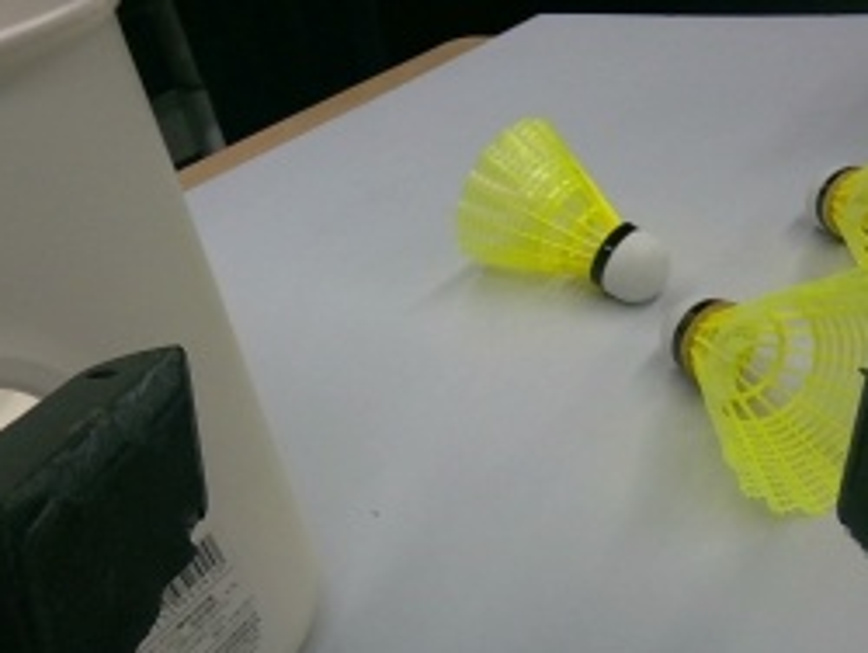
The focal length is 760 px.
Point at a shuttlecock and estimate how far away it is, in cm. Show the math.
Pixel: (539, 227)
Edge pixels: (479, 158), (605, 292)
Span in the image = sqrt((605 - 479)^2 + (292 - 158)^2) = 184 px
True span: about 7.1 cm
Depth = focal length * true span / span in the image = 760 * 7.1 / 184 = 29.3 cm
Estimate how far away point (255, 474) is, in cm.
15.4
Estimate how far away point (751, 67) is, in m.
0.498
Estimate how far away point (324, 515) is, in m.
0.228
